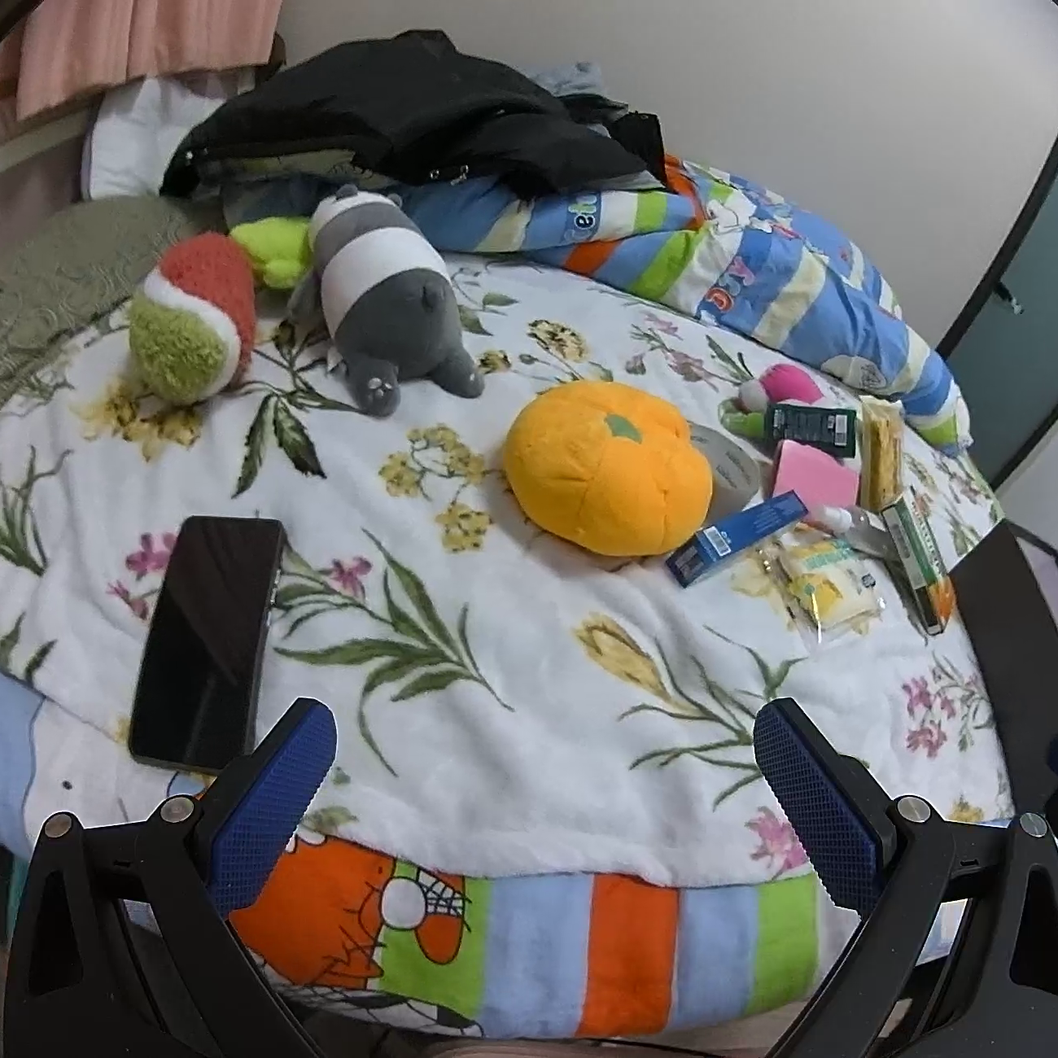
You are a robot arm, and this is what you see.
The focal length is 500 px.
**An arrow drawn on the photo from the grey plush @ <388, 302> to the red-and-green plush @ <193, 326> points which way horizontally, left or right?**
left

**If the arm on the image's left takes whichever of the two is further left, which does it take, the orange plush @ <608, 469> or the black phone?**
the black phone

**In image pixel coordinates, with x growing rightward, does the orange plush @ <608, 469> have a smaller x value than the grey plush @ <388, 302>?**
no

